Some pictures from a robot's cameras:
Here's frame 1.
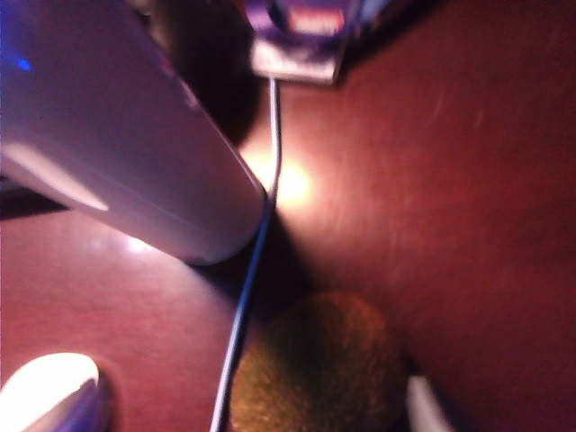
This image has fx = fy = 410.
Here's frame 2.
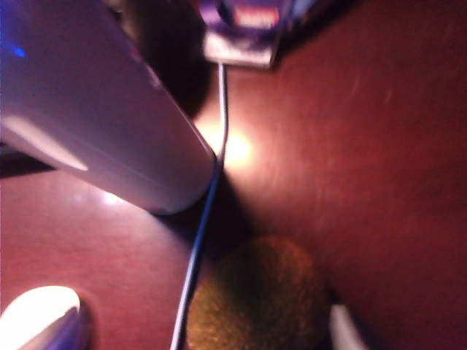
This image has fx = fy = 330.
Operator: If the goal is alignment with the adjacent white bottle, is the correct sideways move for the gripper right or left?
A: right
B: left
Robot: B: left
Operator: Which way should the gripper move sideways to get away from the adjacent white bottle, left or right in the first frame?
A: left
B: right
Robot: B: right
